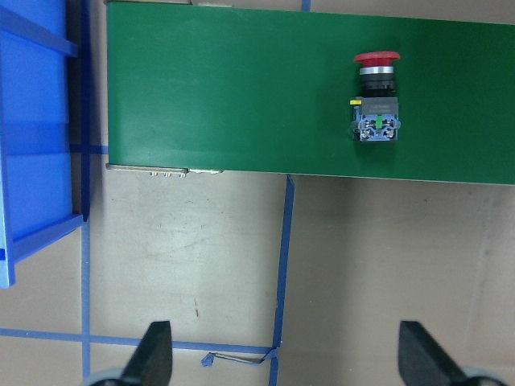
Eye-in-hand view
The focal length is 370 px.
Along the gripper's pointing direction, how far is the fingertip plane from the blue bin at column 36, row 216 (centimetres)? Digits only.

20.3

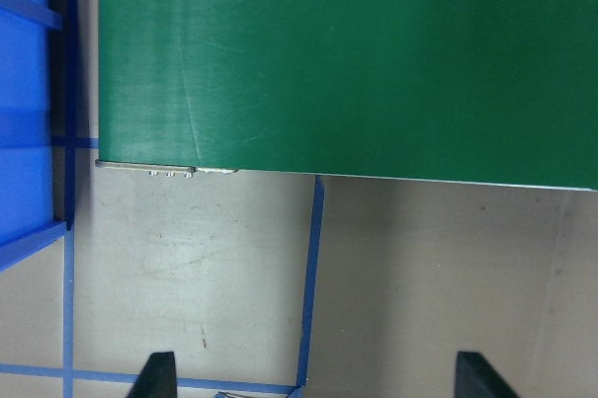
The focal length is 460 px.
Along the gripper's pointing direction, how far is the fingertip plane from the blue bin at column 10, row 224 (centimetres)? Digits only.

20.7

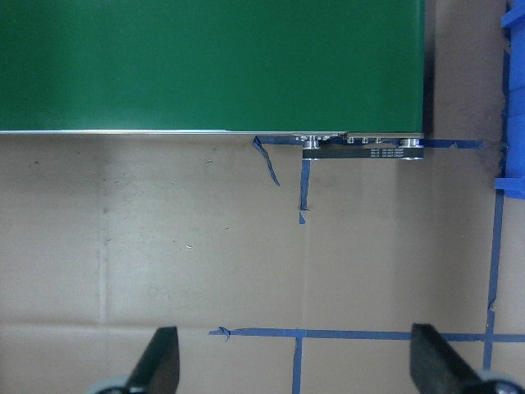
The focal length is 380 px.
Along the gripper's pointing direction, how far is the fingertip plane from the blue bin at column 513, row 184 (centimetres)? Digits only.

27.2

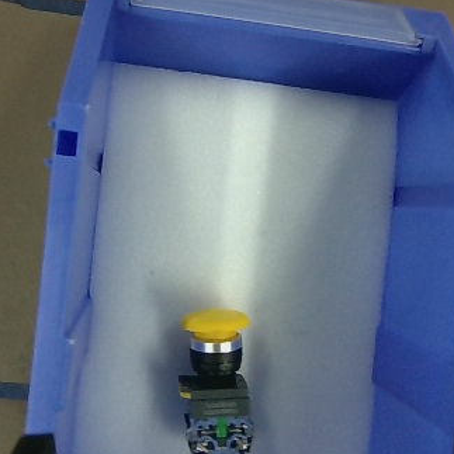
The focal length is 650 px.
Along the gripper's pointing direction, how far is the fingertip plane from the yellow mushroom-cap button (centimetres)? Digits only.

19.8

